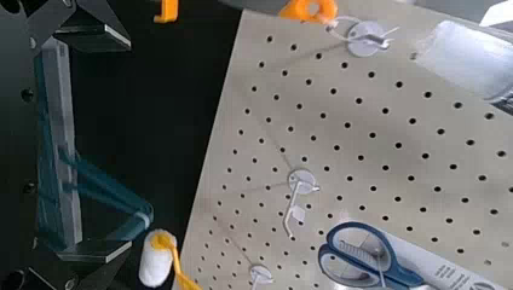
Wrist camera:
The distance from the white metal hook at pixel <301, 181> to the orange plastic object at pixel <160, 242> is 203 mm.
